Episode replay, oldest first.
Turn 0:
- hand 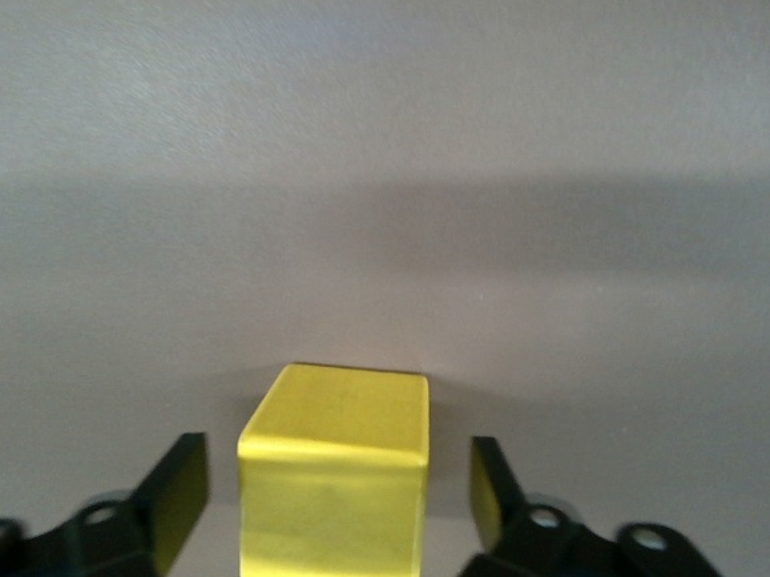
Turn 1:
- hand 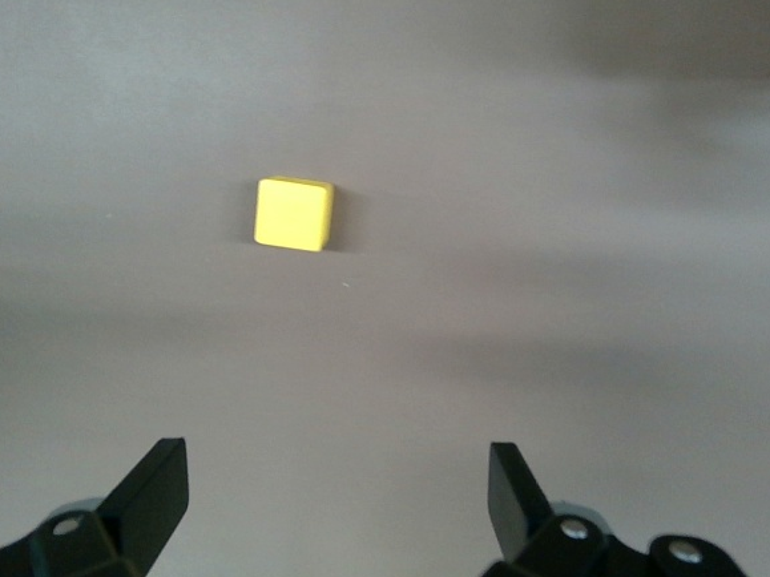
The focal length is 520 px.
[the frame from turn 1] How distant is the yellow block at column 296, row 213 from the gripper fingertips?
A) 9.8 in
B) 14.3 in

A

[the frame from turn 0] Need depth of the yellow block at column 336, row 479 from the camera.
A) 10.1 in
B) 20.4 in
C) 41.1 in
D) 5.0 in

D

